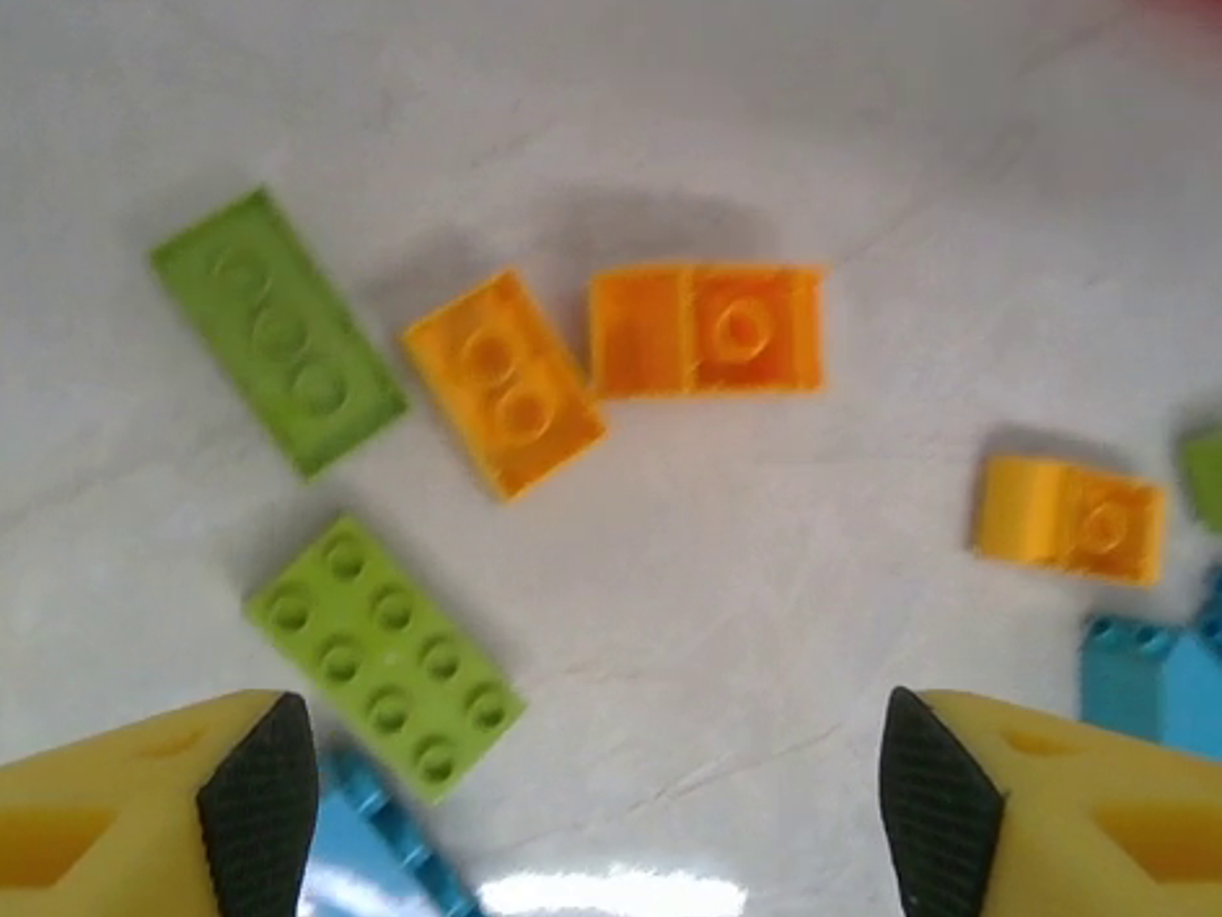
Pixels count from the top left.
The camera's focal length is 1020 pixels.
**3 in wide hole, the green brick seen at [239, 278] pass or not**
yes

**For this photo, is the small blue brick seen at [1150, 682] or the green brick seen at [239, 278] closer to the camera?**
the green brick

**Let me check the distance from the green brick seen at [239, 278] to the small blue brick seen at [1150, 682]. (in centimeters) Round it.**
about 27 cm

